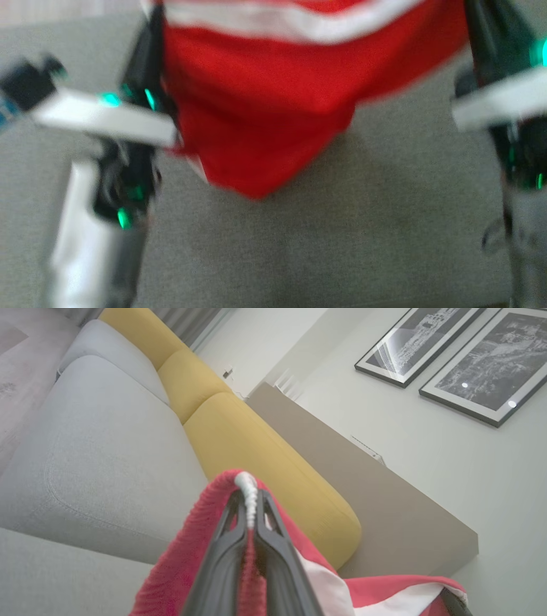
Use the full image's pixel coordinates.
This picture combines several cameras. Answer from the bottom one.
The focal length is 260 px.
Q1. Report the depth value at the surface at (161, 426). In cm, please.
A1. 99.9 cm.

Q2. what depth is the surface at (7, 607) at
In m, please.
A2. 0.198 m.

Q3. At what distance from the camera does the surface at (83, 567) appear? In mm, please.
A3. 299 mm.

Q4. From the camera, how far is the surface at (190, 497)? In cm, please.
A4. 72.3 cm.

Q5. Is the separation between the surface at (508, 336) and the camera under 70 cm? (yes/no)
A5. No.

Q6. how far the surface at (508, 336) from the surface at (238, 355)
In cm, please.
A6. 174.5 cm.

